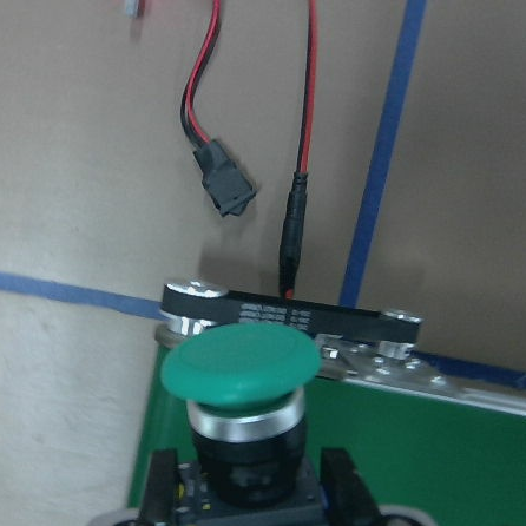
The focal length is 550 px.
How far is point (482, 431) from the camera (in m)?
0.23
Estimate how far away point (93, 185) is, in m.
0.28
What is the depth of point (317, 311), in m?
0.24
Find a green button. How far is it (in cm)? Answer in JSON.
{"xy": [234, 366], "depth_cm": 13.1}
